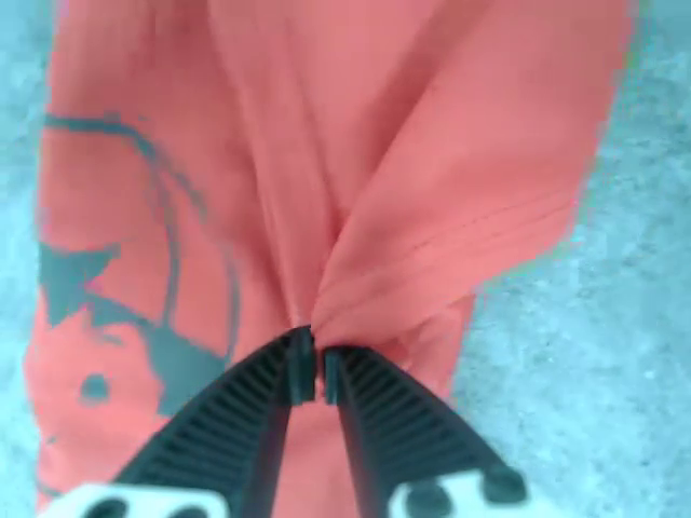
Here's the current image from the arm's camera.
**Question:** Compute the norm of the vector from the spot at x=387, y=444 to the spot at x=592, y=422.
Options: 180 millimeters | 96 millimeters
**Answer:** 96 millimeters

**Question:** checking depth order, the spot at x=376, y=467 or the spot at x=93, y=452 nearer the camera?
Options: the spot at x=93, y=452 | the spot at x=376, y=467
**Answer:** the spot at x=376, y=467

**Question:** Estimate depth: the spot at x=240, y=424.
Options: 96 millimeters | 166 millimeters | 494 millimeters | 286 millimeters
**Answer:** 96 millimeters

**Question:** I'd like the distance from the camera to the spot at x=333, y=225.
Options: 287 millimeters | 150 millimeters
**Answer:** 150 millimeters

**Question:** closer one? the spot at x=387, y=444 / the spot at x=546, y=360
Options: the spot at x=546, y=360 | the spot at x=387, y=444
**Answer:** the spot at x=387, y=444

